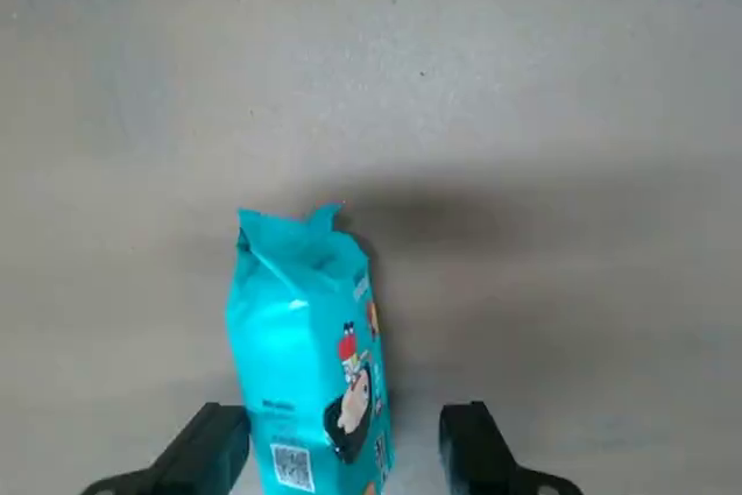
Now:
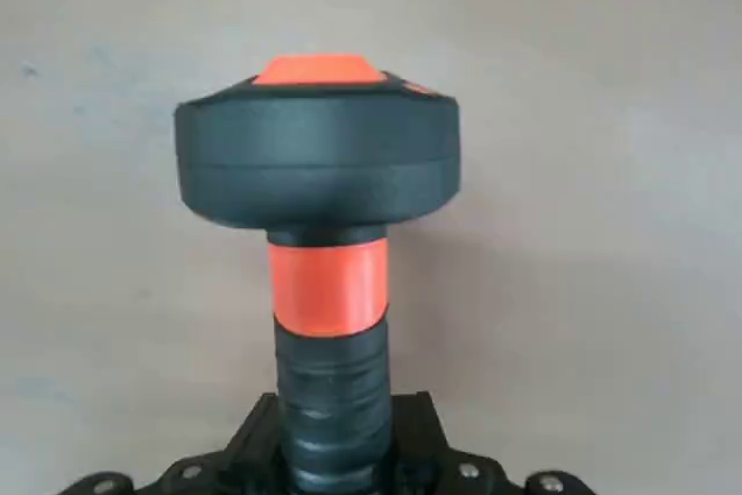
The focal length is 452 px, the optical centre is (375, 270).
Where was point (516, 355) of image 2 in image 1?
out of view
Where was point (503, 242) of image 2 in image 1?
out of view
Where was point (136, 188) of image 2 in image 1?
out of view
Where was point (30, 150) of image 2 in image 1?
[575, 41]
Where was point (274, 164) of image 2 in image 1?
moved
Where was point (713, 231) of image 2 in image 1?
out of view
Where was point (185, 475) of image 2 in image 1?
on the gripper
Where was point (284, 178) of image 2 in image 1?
moved
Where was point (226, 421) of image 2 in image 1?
out of view
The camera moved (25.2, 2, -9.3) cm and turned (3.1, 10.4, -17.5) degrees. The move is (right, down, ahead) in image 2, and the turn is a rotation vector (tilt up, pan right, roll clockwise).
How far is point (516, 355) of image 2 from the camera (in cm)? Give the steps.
Match in image 1: out of view, so can't triangulate
Depth by eye ≈ 27.9 cm
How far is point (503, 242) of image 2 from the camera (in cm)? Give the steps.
Match in image 1: out of view, so can't triangulate
Depth by eye ≈ 26.6 cm
